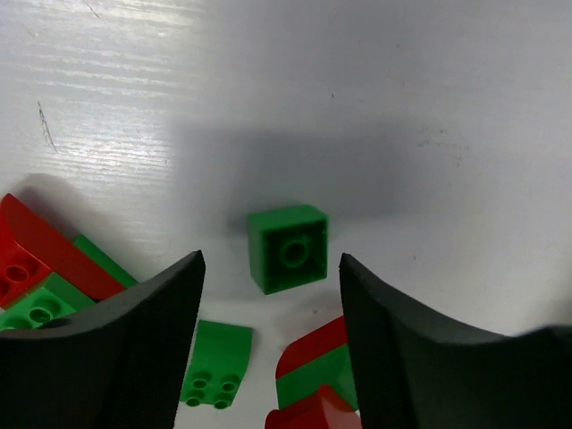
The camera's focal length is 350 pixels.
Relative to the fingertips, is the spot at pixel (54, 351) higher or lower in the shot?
lower
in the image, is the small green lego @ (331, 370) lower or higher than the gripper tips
lower
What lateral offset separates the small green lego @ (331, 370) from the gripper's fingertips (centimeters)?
right by 3.1
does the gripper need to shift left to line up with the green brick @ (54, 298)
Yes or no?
yes
